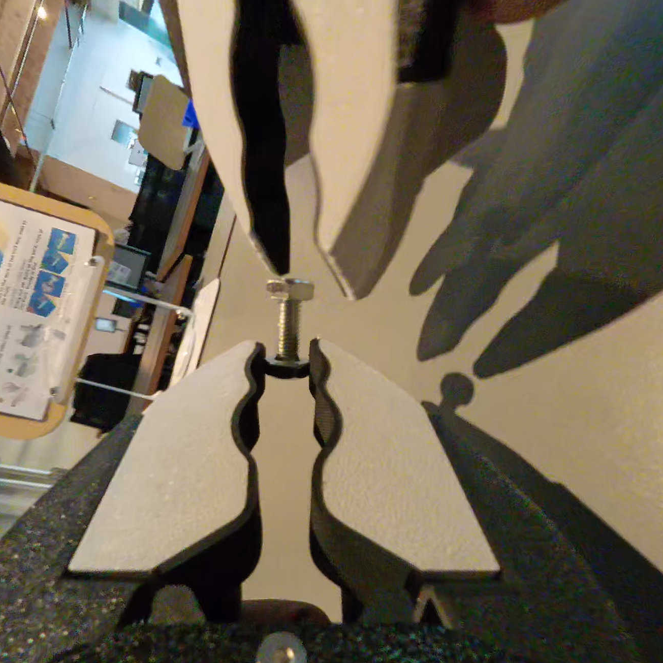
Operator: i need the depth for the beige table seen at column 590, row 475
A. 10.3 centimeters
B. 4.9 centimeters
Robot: A
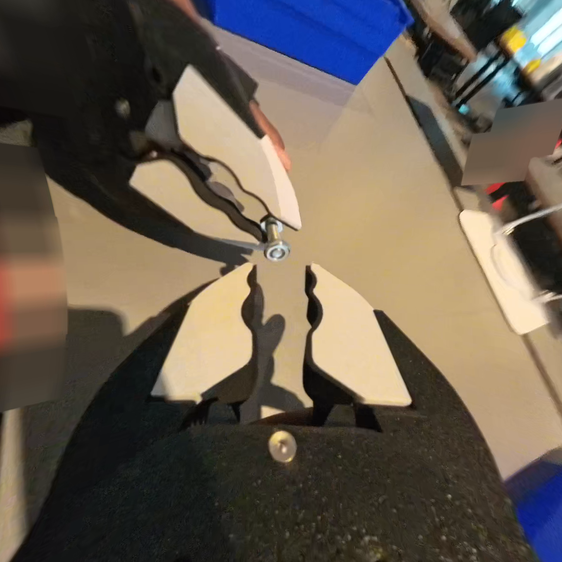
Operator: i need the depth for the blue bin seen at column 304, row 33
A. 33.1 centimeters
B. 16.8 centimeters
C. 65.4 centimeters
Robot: A
